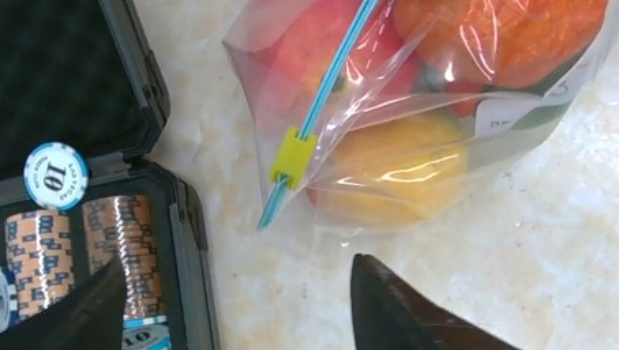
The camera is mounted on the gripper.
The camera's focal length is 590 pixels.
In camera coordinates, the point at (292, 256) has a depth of 36.0 centimeters.
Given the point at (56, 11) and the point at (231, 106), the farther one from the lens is the point at (231, 106).
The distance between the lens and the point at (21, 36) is 31.8 centimeters.
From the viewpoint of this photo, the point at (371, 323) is 12.3 centimeters away.
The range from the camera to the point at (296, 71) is 22.2 centimeters.
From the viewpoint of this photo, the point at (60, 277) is 31.6 centimeters away.
